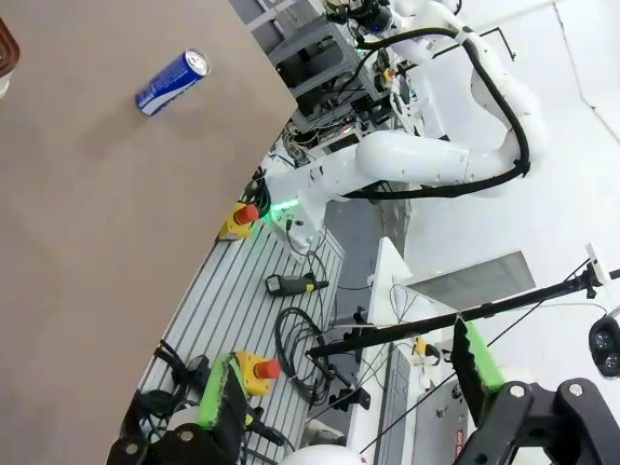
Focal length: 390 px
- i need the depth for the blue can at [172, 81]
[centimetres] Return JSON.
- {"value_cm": 53.4}
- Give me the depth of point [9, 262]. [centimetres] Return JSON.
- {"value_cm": 34.9}
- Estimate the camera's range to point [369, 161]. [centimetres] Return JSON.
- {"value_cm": 83.6}
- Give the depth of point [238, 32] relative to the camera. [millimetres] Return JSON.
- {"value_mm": 904}
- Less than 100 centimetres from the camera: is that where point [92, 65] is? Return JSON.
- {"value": true}
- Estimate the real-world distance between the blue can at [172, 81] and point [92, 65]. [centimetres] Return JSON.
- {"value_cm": 14.2}
